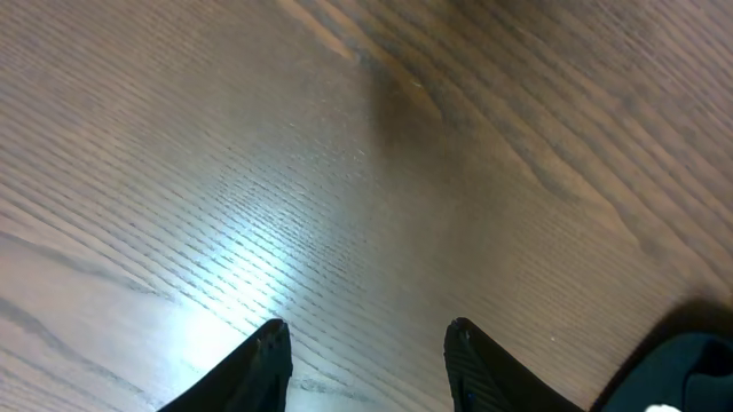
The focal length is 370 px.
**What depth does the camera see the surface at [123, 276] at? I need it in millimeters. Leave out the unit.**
225

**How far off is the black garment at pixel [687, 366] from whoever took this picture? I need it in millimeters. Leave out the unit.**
264

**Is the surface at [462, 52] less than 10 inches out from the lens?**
Yes.

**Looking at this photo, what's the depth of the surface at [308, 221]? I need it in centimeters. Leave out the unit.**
22.8

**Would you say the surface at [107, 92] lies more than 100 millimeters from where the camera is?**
Yes.

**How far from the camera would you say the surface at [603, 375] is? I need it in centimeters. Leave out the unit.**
26.3

